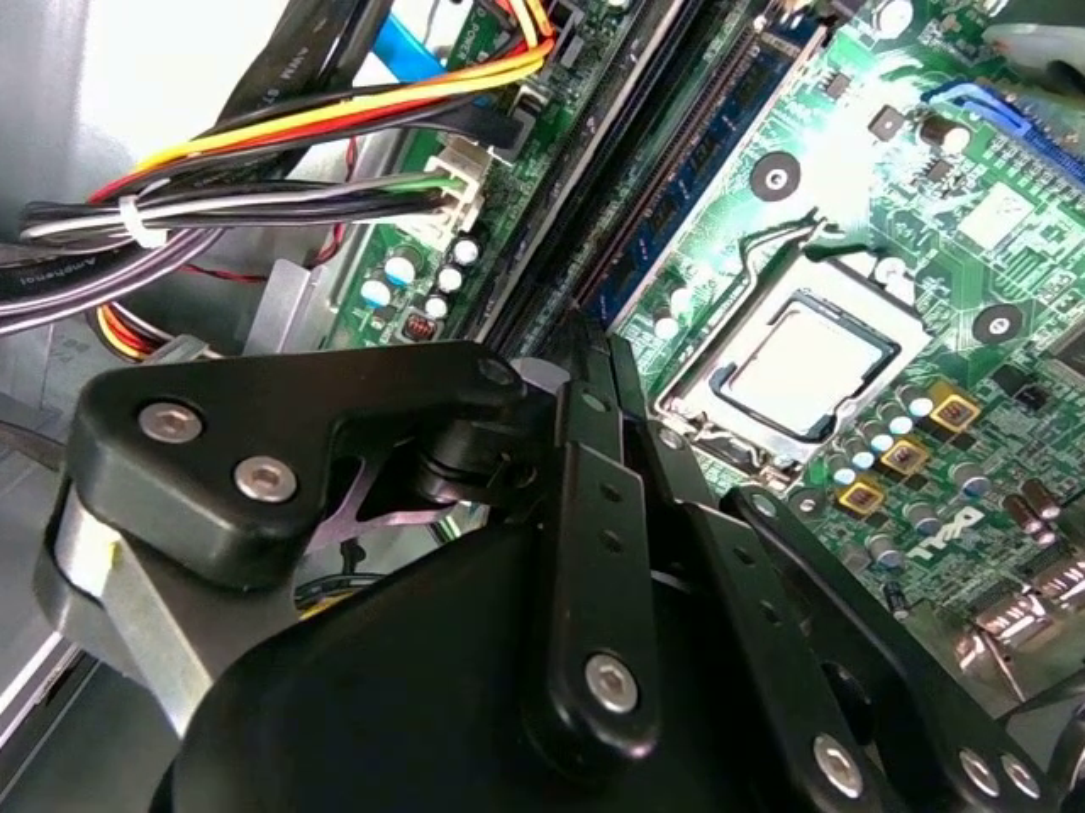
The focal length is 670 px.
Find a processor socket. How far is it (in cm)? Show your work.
Location: (819, 339)
Edges: (734, 436), (869, 280)
Size in the image = √((869 − 734)² + (436 − 280)²) = 206 px
Real size ≈ 5.5 cm
Depth = focal length × real size / size in the image = 670 × 5.5 / 206 = 17.9 cm
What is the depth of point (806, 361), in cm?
18.1
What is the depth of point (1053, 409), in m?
0.190
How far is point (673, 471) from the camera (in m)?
0.121
